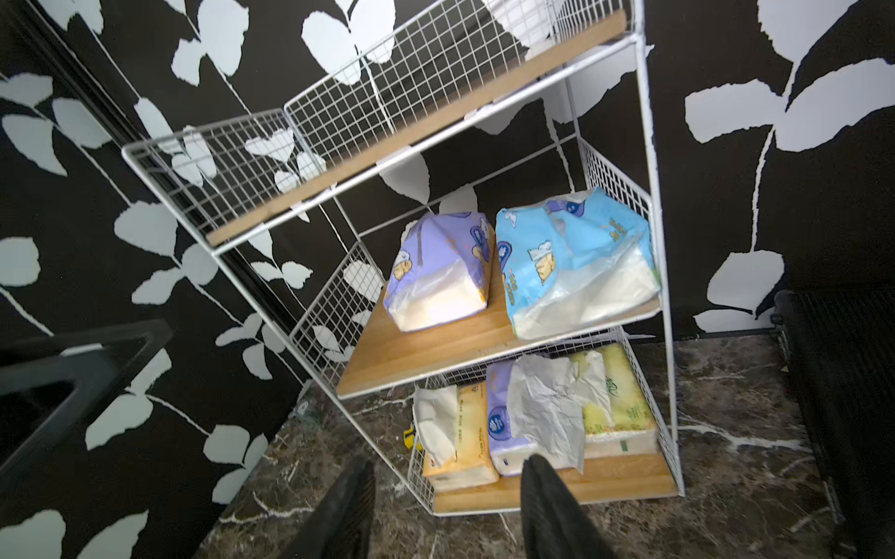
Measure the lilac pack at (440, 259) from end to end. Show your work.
Real size: about 10.8 cm
Endpoints: (432, 325), (447, 214)
Apparent size = sqrt((447 - 432)^2 + (325 - 214)^2) = 112 px
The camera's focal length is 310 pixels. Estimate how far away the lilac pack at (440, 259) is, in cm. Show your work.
Distance = focal length * real size / apparent size = 310 * 10.8 / 112 = 29.9 cm
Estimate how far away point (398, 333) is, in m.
0.335
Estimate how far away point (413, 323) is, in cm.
30.9
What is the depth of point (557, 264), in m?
0.219
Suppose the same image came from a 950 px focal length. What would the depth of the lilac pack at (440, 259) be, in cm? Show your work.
Distance = focal length * real size / apparent size = 950 * 10.8 / 112 = 91.6 cm
